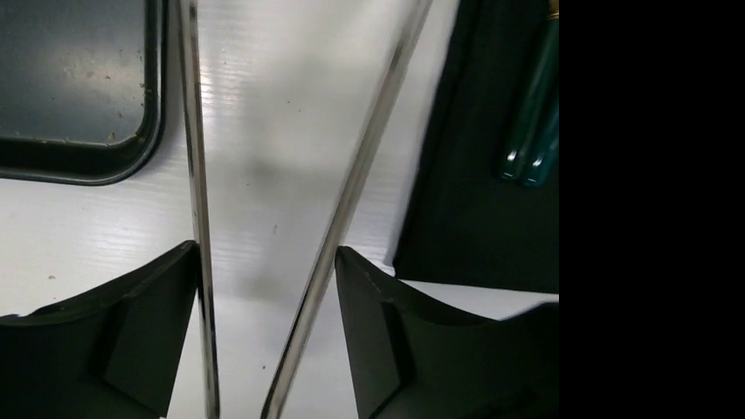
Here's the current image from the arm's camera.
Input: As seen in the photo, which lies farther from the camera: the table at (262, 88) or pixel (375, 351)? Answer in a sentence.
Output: Between the table at (262, 88) and pixel (375, 351), the greater distance from the camera belongs to the table at (262, 88).
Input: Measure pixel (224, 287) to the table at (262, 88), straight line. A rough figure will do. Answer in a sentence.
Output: The 3D distance between pixel (224, 287) and the table at (262, 88) comes to 12cm.
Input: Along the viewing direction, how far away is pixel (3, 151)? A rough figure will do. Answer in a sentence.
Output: The distance from the camera to pixel (3, 151) is 17cm.
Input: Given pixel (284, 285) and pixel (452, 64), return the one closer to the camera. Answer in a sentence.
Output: Pixel (284, 285) and pixel (452, 64) differ in depth, and the closer of them is pixel (452, 64).
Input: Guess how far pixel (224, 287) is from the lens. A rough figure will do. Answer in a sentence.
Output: The depth of pixel (224, 287) is 21cm.
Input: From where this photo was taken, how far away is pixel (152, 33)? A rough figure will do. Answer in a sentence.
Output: The distance from the camera to pixel (152, 33) comes out to 17cm.
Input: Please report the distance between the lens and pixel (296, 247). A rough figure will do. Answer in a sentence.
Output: From the lens, pixel (296, 247) is about 21cm away.
